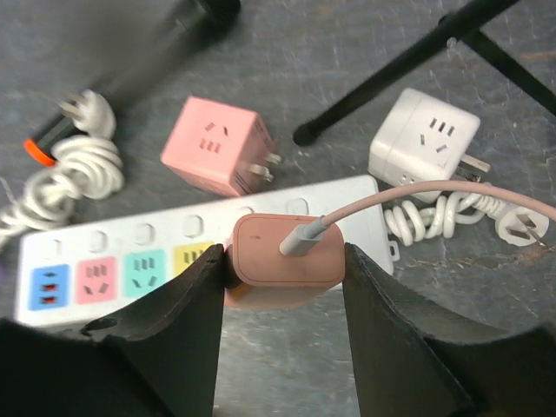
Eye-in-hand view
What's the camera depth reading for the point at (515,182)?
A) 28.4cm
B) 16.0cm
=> A
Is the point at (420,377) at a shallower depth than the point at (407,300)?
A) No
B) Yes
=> B
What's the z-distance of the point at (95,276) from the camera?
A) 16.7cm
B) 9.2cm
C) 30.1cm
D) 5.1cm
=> C
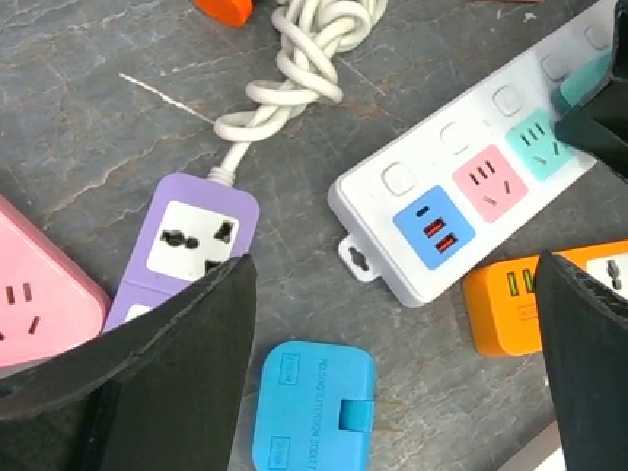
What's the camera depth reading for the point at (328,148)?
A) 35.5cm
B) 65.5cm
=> A
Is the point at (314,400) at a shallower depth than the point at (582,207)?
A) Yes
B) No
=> A
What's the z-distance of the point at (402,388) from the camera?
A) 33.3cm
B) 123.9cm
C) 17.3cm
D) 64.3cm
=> A
